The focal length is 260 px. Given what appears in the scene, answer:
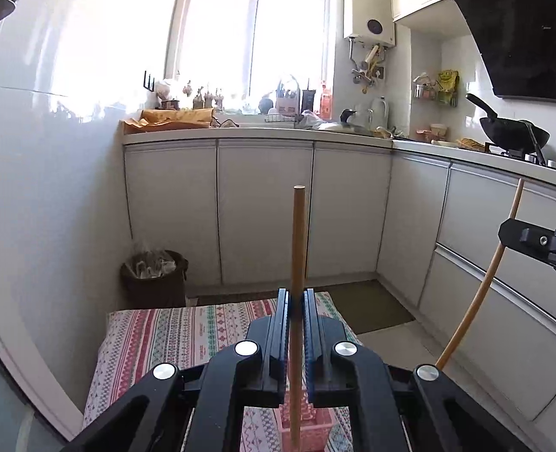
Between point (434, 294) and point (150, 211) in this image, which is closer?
point (434, 294)

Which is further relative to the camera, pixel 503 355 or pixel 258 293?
pixel 258 293

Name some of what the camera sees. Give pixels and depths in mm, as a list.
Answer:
- pink plastic basket [311, 432]: 265 mm

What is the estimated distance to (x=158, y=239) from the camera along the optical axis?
1050mm

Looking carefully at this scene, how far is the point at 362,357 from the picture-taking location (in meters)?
0.07

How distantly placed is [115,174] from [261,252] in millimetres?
703

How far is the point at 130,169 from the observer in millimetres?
934

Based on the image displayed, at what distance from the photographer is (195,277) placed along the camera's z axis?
1143 millimetres

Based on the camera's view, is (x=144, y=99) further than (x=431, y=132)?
No

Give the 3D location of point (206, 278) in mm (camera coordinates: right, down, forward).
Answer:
(-326, 233, 1155)

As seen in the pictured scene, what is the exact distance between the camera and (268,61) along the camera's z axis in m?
1.48

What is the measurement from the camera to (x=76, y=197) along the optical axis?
1.841 feet

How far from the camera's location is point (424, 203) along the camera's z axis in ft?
3.08

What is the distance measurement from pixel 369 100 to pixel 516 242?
5.551ft

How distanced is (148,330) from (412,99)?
5.419ft

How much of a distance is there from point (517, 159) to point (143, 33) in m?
1.64

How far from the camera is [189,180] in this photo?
1002 millimetres

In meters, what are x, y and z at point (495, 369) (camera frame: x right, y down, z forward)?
(0.695, 0.465, 0.536)
